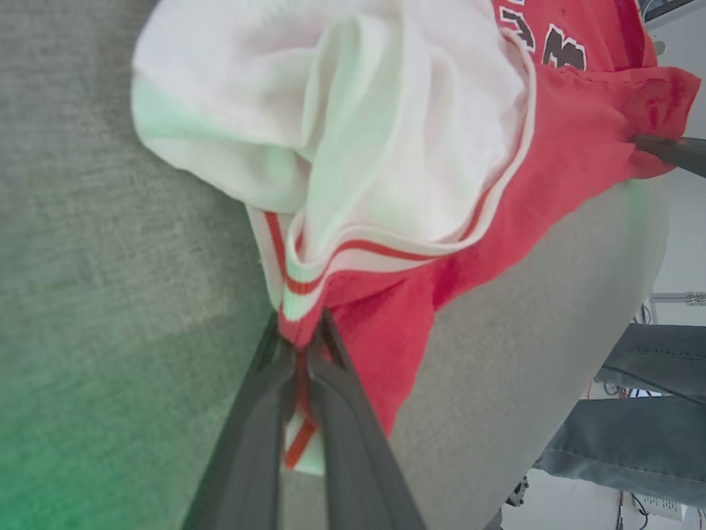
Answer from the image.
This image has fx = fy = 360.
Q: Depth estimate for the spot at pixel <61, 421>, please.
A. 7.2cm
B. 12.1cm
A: A. 7.2cm
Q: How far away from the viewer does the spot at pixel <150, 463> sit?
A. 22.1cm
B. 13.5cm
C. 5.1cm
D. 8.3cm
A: D. 8.3cm
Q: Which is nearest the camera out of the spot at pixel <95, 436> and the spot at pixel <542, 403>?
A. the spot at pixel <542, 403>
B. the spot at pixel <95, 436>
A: B. the spot at pixel <95, 436>
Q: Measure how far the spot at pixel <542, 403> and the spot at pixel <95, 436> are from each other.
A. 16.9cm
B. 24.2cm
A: B. 24.2cm
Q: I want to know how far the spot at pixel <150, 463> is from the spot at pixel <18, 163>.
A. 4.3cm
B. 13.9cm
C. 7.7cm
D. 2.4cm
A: C. 7.7cm
